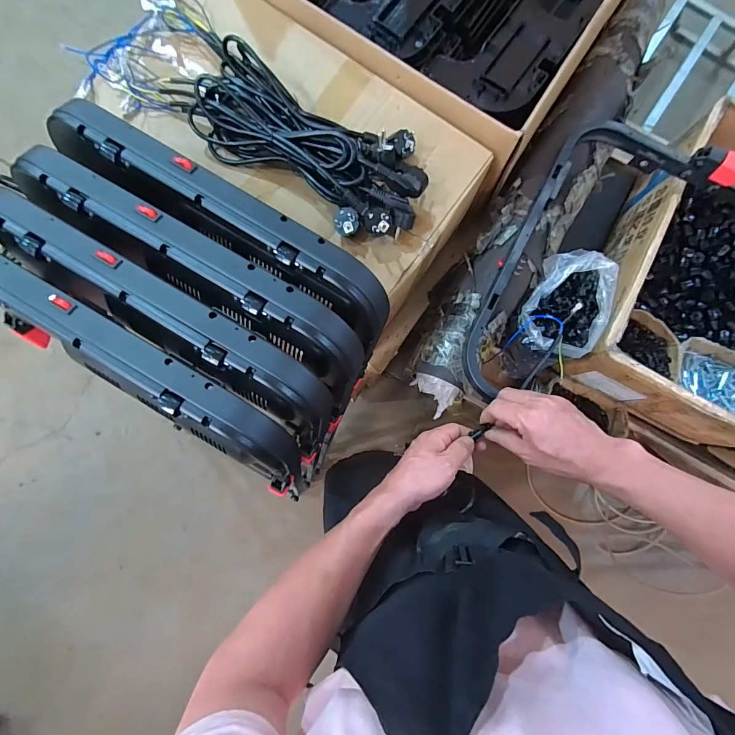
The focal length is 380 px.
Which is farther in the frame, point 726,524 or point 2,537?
point 2,537

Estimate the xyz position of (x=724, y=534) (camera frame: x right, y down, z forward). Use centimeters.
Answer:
(31.9, 14.9, 34.1)

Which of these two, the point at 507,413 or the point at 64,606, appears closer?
the point at 507,413

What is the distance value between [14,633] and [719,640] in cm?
209.7

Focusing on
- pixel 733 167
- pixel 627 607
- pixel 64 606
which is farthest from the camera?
pixel 64 606

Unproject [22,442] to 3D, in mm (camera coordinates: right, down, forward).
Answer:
(-1236, 268, 1366)

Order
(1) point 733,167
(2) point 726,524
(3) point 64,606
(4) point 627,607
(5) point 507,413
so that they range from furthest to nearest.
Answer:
(3) point 64,606, (4) point 627,607, (1) point 733,167, (5) point 507,413, (2) point 726,524

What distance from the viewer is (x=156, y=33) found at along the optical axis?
561 millimetres

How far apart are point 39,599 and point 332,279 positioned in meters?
1.697

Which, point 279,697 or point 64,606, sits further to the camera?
point 64,606

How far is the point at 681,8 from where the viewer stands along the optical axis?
1.628 metres

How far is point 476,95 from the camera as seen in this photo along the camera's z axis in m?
0.602

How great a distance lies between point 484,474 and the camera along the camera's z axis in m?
1.345

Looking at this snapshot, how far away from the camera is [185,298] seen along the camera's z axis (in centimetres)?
41.1

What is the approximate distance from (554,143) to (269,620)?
0.788m

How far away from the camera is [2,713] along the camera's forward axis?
4.163ft

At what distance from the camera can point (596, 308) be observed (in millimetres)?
627

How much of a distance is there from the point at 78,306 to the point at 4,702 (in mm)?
1720

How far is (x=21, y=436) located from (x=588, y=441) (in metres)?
1.804

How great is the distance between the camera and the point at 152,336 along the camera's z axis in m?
0.425

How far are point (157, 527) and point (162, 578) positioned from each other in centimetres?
17.7

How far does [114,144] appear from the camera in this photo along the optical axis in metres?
0.434

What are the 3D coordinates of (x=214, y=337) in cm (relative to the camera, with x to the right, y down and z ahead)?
(-16.3, -3.2, 40.6)
